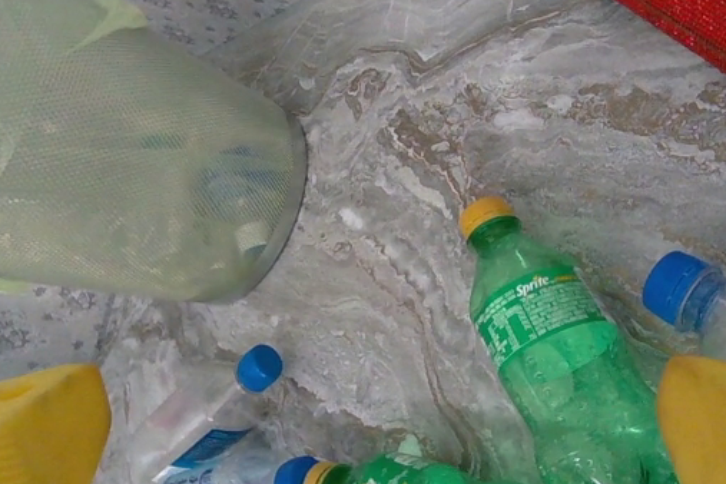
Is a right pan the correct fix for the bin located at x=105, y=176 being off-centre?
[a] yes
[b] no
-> b
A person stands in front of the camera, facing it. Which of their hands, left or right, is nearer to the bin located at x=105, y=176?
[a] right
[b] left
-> a
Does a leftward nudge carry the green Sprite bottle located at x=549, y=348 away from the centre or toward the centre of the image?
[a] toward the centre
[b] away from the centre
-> a
